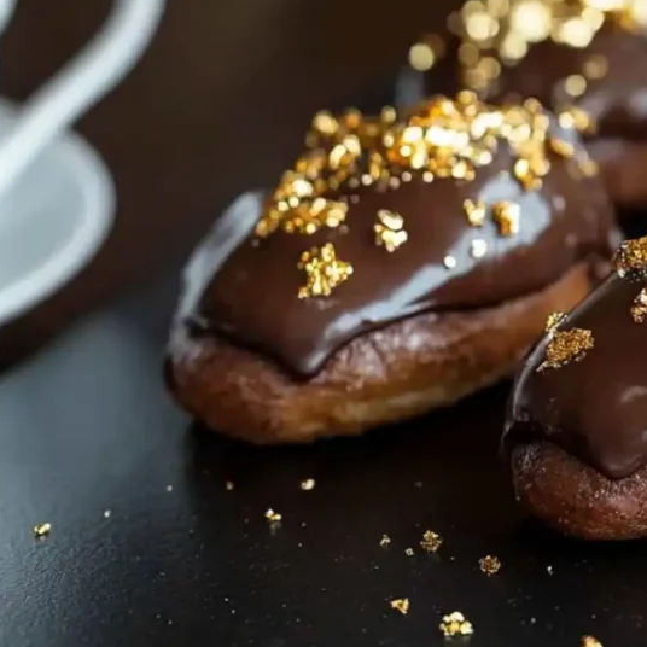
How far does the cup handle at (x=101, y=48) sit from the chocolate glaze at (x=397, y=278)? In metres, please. 0.111m
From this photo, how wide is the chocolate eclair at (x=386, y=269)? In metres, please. 0.051m
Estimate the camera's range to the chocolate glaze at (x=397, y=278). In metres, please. 0.444m
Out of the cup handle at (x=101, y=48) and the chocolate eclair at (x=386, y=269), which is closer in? The chocolate eclair
